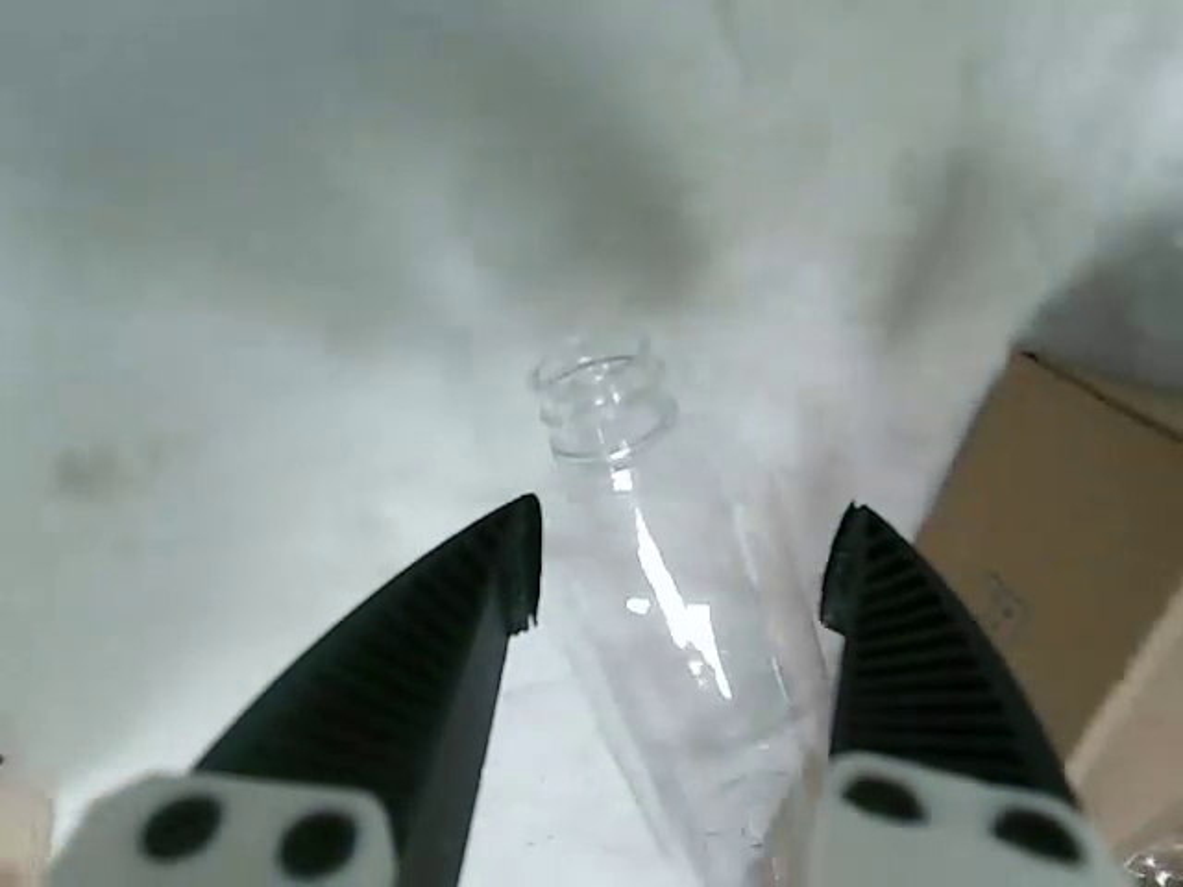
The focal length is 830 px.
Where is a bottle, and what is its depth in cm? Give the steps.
Pixel: (708, 712)
Opposite edges: (567, 654), (750, 576)
Apparent span = sqrt((750 - 567)^2 + (654 - 576)^2) = 199 px
Real span ≈ 4.2 cm
Depth = focal length * real span / apparent span = 830 * 4.2 / 199 = 17.5 cm
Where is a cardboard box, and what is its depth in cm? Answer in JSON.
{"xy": [1054, 527], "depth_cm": 15.3}
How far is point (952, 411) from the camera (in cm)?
16.4
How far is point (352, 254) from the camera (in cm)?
13.6
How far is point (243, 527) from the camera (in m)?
0.15
